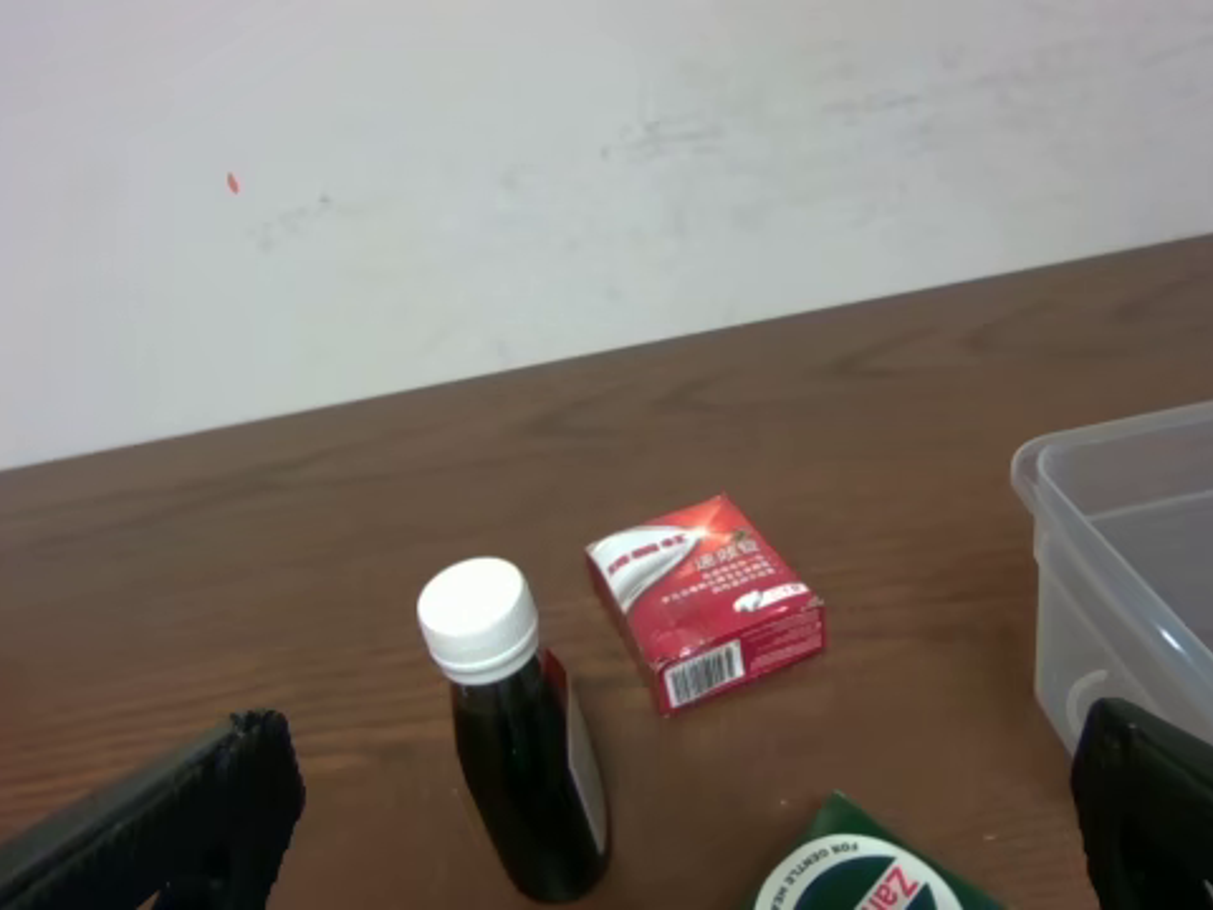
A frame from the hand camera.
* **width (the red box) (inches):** 2.7
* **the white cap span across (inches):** 1.2
